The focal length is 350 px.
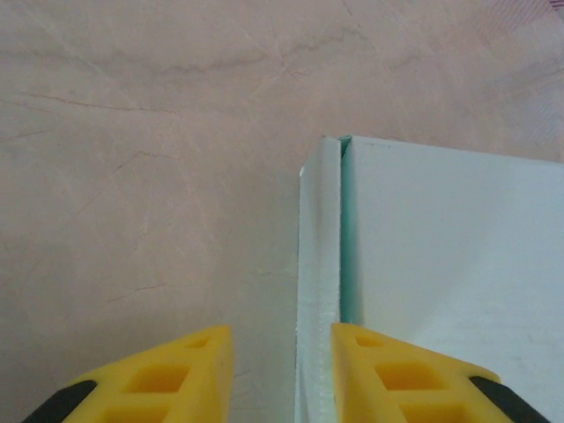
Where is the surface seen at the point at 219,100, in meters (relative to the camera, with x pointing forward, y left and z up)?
(0.129, 0.021, 0.042)

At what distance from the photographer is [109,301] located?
0.10m

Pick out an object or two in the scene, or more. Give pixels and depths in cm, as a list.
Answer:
- box [449,264]: 11.3 cm

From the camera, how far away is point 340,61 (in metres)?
0.18

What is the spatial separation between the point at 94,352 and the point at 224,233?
52mm

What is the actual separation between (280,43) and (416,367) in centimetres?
13.8

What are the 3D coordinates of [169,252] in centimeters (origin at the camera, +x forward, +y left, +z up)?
(10.9, 3.4, -1.3)

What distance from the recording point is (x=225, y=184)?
0.12 metres

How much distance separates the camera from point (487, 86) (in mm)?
292

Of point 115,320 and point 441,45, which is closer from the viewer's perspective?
point 115,320

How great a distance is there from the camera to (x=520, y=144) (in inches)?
12.52

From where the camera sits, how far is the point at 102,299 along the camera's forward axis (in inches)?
3.77

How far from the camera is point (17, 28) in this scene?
0.09 meters

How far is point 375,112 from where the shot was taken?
0.616ft

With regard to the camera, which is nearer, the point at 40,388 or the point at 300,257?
the point at 40,388

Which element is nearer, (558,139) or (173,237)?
(173,237)

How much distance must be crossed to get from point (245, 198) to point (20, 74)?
7.5cm

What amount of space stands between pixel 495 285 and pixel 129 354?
12.1cm
